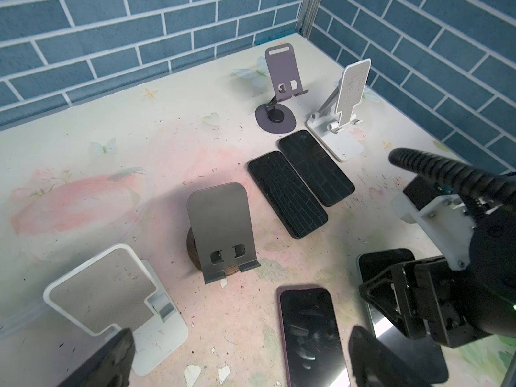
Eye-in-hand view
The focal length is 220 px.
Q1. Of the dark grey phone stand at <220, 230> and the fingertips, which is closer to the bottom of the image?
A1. The fingertips

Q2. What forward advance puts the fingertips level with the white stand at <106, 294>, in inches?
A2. Around 2.6 inches

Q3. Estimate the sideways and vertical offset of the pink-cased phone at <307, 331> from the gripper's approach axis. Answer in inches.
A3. Right by 3.2 inches, then down by 6.2 inches

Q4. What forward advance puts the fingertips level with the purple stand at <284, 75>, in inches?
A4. Around 14.4 inches

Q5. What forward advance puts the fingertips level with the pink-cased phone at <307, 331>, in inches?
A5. Around 4.3 inches

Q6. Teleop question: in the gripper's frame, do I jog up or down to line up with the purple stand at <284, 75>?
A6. Up

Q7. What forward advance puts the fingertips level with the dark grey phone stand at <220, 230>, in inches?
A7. Around 5.7 inches

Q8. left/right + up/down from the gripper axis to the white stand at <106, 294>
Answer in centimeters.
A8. Left by 11.1 centimeters, then down by 5.3 centimeters

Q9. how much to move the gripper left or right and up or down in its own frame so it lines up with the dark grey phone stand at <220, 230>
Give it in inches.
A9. Left by 0.9 inches, then down by 1.8 inches

